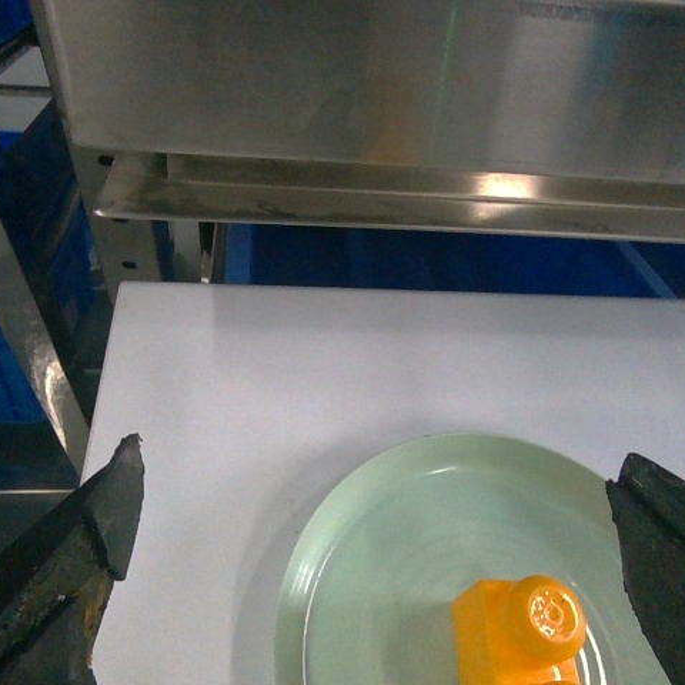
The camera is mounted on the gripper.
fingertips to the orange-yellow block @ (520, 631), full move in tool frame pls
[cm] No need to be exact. Move the gripper 5 centimeters right, 10 centimeters down and 4 centimeters forward.
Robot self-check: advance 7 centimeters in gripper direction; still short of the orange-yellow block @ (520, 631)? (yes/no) No
